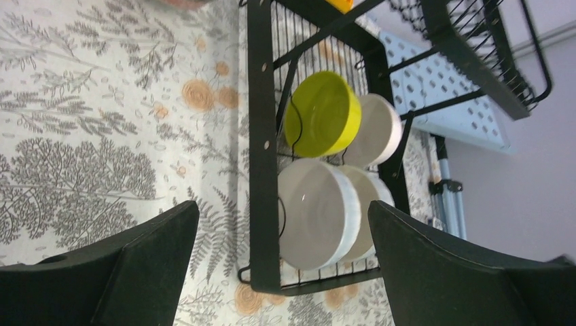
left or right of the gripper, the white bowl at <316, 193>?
right
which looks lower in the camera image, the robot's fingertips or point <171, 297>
point <171, 297>
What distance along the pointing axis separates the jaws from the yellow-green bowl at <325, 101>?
237 mm
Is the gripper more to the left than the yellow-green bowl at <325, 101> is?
yep
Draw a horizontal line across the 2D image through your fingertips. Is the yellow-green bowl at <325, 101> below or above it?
above
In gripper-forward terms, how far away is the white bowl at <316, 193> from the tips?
103 mm
